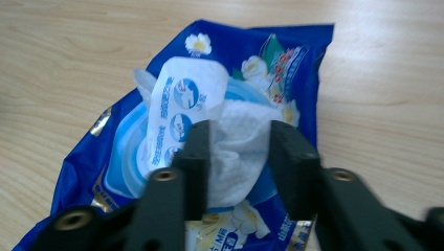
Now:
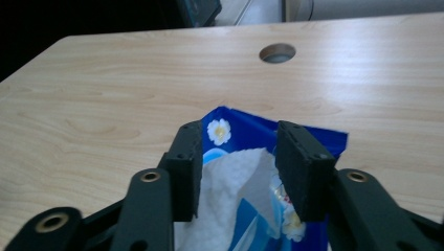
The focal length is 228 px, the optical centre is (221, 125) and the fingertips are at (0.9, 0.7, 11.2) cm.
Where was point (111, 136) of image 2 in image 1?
[118, 56]
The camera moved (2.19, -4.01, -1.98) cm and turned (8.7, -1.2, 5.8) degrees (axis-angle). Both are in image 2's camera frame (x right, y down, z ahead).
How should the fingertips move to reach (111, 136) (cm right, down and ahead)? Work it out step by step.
In image 1: (118, 56)
Lens distortion: small
With the camera's turn undone = (118, 56) rotated by (-8.7, 1.2, -5.8) degrees = (122, 103)
Parallax in y = 103 - 136 = -33 px
Pixels from centre = 103 - 125 = -22 px
Depth = (focal length * move down - pixels from centre * move ahead) / parallax = (228 * (-4.01) - (-22) * (-1.98)) / (-33) = (-914.28 - 43.56) / (-33) = -957.84 / (-33) = 29.0 cm
Right of the camera = (x - centre x) * depth / focal length = (111 - 221) * 29.0 / 228 = -14.0 cm
Down from the camera = (y - centre y) * depth / focal length = (136 - 125) * 29.0 / 228 = 1.4 cm
From the fingertips = (right, down, depth) - fingertips = (-14.0, 1.4, 29.0) - (0.9, 0.7, 11.2) = (-14.9, 0.7, 17.8) cm
Between the fingers? no
